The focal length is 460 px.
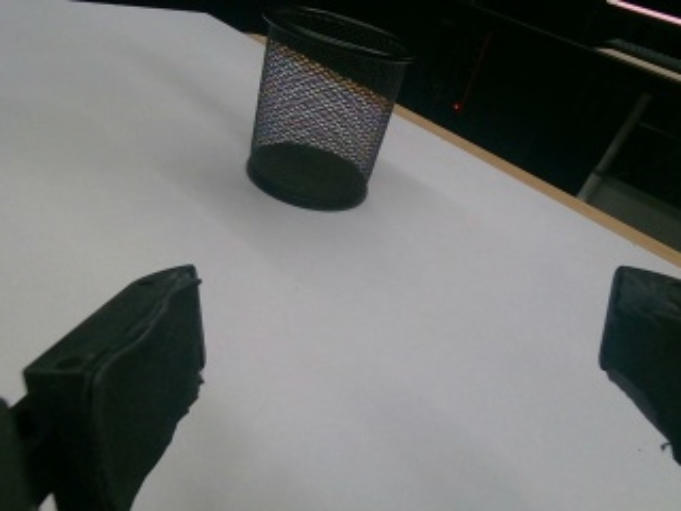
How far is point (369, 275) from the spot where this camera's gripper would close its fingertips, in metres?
0.134

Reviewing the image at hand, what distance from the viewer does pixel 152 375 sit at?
0.236 ft

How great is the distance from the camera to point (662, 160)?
1444 millimetres

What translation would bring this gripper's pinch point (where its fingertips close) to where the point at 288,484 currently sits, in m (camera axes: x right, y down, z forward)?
(-0.030, 0.064, 0.034)

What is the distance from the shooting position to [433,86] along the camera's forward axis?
180.7 centimetres

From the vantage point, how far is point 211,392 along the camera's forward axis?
16.7cm

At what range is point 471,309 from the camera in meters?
0.243

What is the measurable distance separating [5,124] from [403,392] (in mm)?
275

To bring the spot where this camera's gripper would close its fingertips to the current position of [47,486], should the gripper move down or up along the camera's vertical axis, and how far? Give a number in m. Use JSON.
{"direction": "down", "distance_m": 0.021}

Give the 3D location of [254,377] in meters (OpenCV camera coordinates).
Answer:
(-0.032, 0.046, 0.176)

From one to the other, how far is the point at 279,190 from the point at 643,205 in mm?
1548

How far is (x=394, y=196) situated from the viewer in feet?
1.084

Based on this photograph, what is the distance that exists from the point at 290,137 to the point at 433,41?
1.565 metres

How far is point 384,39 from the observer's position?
28.8 cm

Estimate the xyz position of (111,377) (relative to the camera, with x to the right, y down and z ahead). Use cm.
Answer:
(-3.0, 1.6, 6.2)

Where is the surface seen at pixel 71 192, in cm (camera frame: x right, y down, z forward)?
(-13.8, -3.2, 24.2)

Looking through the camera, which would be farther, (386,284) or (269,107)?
(269,107)

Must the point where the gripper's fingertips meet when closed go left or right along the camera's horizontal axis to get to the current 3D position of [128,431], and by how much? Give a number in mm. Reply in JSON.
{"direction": "left", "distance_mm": 44}

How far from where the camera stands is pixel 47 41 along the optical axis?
39.9 centimetres

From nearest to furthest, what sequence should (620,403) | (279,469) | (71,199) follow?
1. (279,469)
2. (620,403)
3. (71,199)

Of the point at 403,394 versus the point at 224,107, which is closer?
the point at 403,394

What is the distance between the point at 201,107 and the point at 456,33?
1551 millimetres

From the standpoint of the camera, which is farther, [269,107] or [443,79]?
[443,79]

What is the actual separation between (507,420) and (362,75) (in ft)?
0.599

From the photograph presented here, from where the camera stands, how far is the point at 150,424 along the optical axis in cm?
7.2

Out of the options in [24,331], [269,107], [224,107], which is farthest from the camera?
[224,107]

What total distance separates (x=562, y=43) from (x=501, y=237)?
88.9 centimetres
